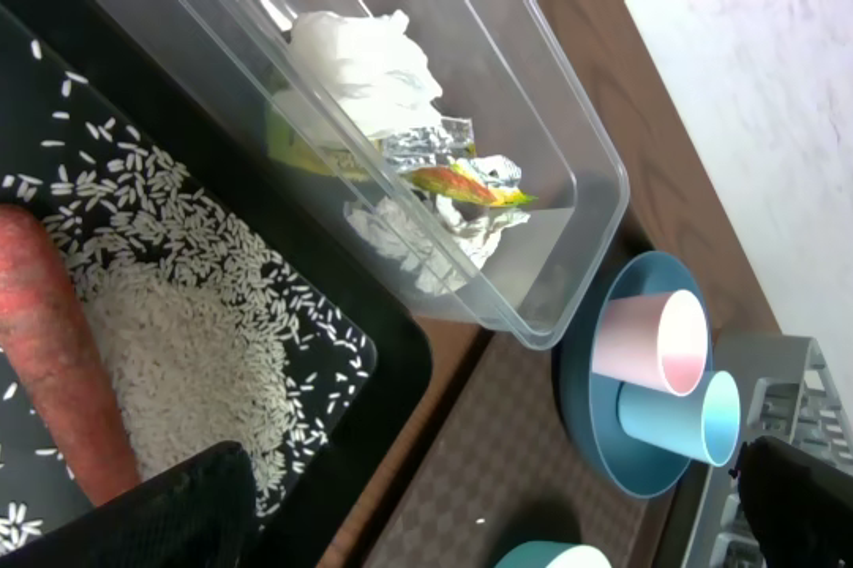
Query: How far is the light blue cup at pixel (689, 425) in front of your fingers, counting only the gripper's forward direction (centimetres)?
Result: 23.8 centimetres.
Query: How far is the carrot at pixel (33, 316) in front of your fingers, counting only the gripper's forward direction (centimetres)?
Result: 8.0 centimetres.
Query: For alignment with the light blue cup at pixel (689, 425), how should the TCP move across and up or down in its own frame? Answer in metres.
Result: Right: 0.153 metres; down: 0.200 metres.
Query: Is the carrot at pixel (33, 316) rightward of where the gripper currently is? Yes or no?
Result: No.
